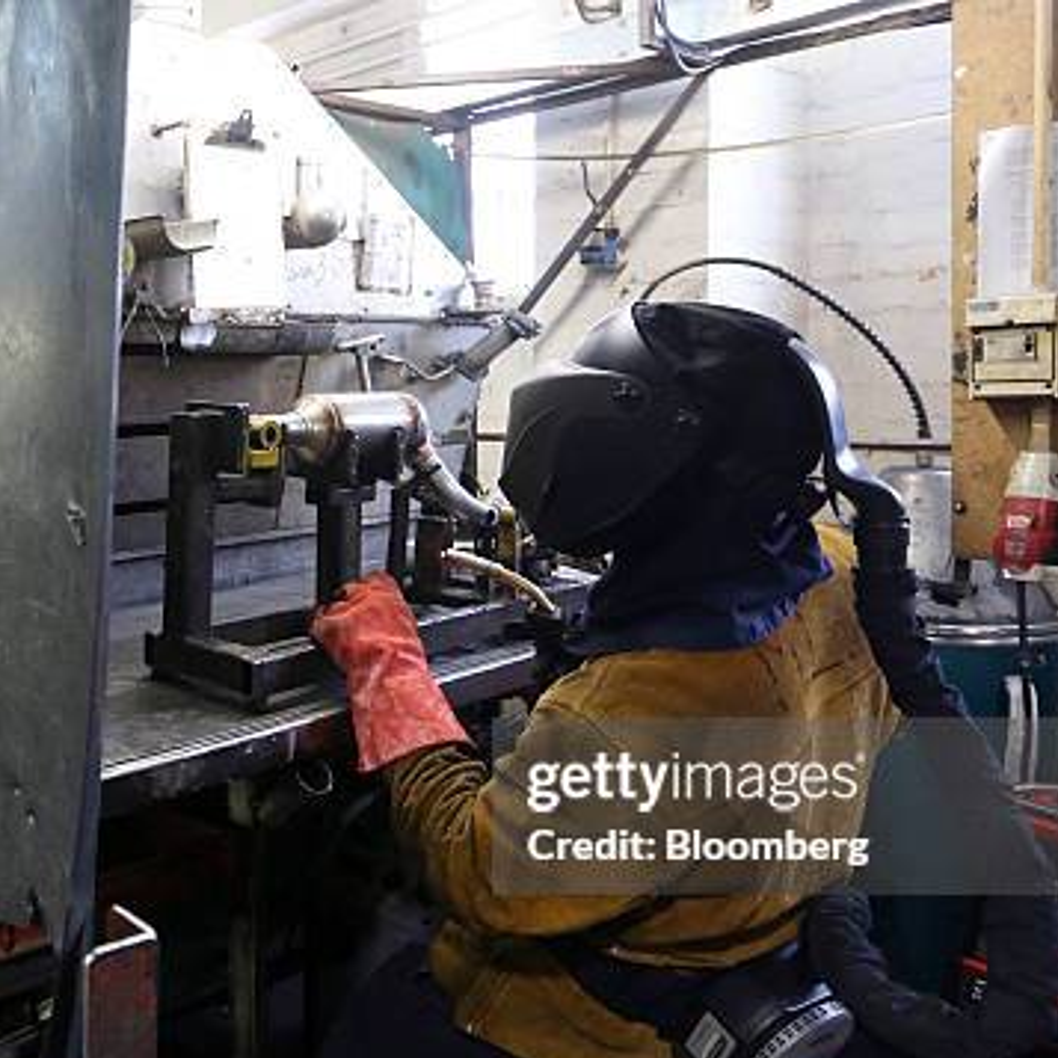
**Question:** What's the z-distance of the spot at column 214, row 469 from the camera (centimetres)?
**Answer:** It's about 179.8 centimetres away.

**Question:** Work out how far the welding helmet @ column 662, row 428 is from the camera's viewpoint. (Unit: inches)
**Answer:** I'd say 58.7 inches.

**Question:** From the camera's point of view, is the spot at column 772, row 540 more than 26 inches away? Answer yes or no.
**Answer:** yes

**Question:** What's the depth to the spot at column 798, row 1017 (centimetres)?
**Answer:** The depth is 157.1 centimetres.

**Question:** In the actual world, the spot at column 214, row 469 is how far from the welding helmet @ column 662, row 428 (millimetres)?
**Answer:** They're about 542 millimetres apart.

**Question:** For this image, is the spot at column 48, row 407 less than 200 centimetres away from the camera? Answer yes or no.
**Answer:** yes

